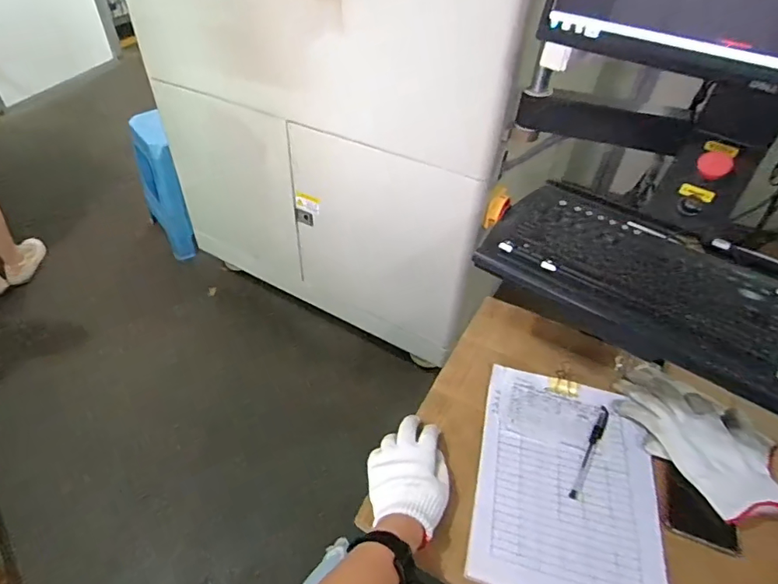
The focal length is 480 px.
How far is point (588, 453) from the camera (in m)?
0.637
